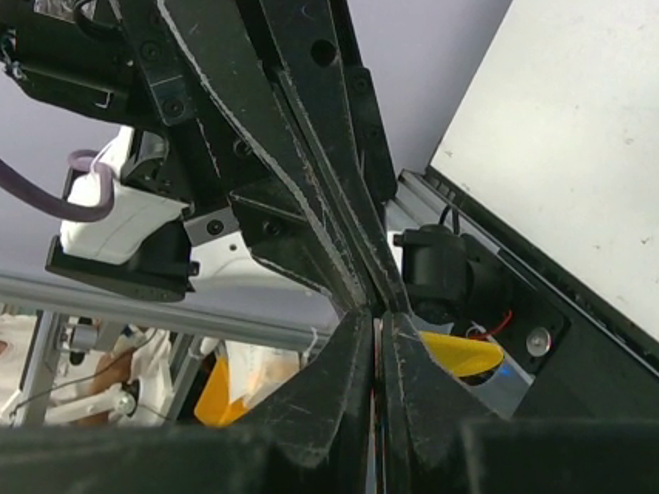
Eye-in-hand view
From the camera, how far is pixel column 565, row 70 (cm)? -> ~65.3 cm
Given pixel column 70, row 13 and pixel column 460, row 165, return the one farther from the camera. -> pixel column 460, row 165
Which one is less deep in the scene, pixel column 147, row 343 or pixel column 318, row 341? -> pixel column 318, row 341
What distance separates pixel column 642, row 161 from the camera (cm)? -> ~53.8 cm
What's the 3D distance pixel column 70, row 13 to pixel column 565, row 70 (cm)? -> ~55.6 cm
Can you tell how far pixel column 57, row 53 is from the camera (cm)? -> ~25.1 cm
